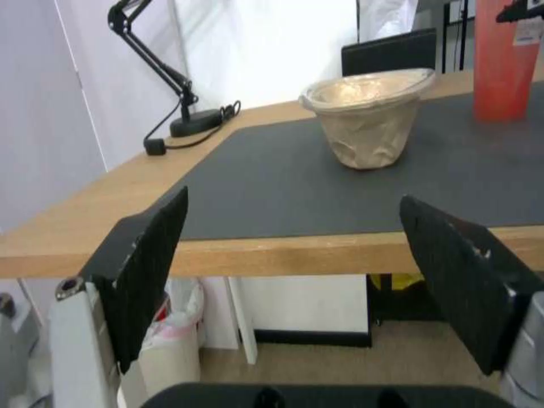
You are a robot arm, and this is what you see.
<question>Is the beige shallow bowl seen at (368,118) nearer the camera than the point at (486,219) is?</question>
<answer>no</answer>
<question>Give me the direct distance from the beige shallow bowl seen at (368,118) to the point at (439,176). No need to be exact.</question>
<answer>About 9 cm apart.</answer>
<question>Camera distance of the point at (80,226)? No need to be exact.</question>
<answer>37 cm, roughly.</answer>
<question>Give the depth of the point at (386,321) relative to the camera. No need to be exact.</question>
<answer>Around 118 cm.</answer>
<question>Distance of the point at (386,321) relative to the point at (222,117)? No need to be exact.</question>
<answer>It comes to 94 cm.</answer>
